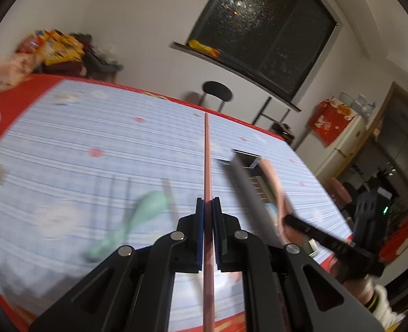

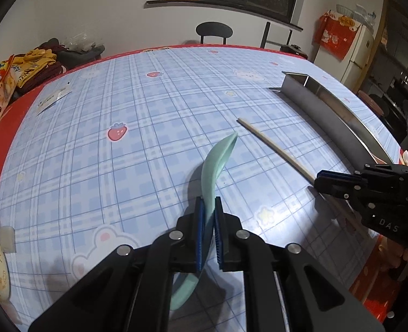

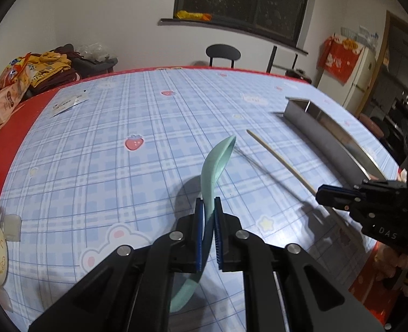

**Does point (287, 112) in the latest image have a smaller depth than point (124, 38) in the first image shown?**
Yes.

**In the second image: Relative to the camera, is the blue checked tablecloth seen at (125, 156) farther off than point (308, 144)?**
No.

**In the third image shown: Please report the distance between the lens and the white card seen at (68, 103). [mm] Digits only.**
247

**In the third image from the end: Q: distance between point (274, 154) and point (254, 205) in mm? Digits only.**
369

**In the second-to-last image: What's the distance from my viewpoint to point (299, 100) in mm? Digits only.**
243

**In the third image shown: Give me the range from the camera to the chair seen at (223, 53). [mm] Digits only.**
954

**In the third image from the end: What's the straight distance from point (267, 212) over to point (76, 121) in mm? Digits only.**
418

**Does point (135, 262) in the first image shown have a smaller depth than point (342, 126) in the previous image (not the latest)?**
Yes.

